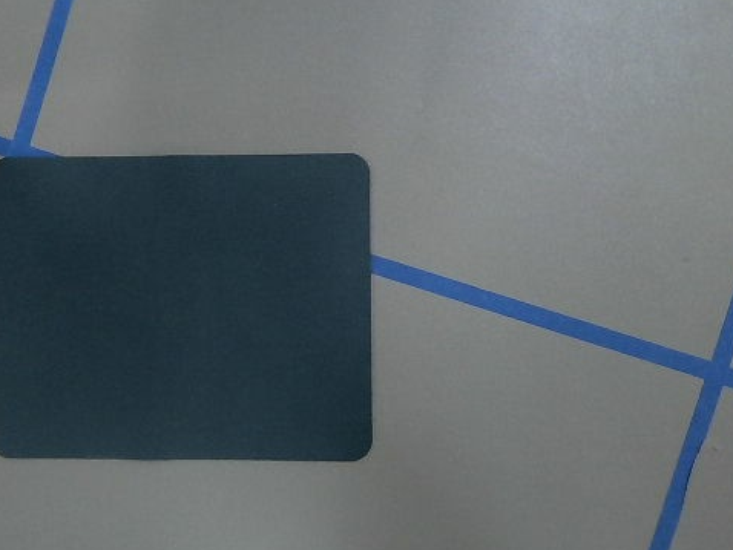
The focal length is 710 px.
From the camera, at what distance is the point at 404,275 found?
379 mm

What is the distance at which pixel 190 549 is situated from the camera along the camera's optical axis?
38.1cm

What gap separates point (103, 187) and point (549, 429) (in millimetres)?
272

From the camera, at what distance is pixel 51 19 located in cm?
37.7

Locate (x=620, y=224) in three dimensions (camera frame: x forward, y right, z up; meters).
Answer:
(0.379, 0.134, 0.027)

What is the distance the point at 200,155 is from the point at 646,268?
245 mm

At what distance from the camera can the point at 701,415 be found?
0.380 m

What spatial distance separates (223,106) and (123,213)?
7.9 cm

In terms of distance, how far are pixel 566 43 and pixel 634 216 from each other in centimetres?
9.9

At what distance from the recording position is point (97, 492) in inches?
14.97

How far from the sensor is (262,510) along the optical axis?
1.248ft

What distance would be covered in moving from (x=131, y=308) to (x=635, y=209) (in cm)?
27.4

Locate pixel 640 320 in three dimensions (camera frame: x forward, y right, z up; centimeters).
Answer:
(38.0, 14.4, -2.4)

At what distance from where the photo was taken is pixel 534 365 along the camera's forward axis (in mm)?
380

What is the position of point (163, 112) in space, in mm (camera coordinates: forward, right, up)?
(378, -110, 88)

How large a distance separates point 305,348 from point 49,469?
0.509 feet

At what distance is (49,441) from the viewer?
379 mm

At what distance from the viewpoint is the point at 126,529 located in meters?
0.380
